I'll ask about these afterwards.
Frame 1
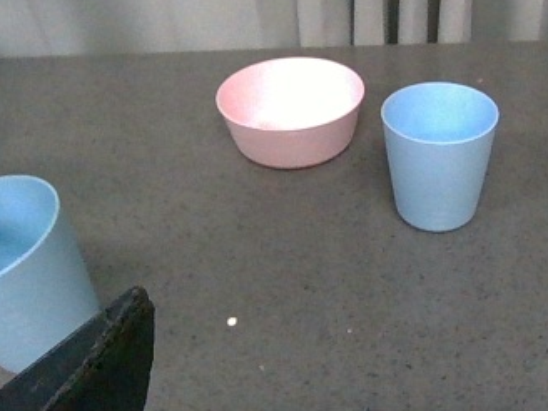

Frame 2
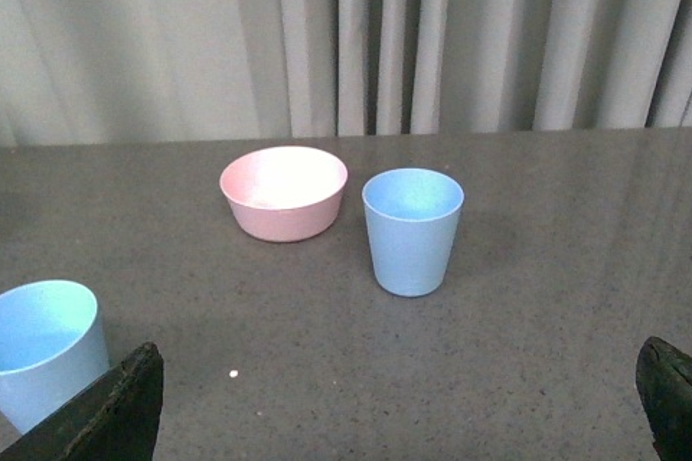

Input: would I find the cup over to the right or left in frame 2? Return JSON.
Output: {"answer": "left"}
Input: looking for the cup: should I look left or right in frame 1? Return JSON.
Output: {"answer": "right"}
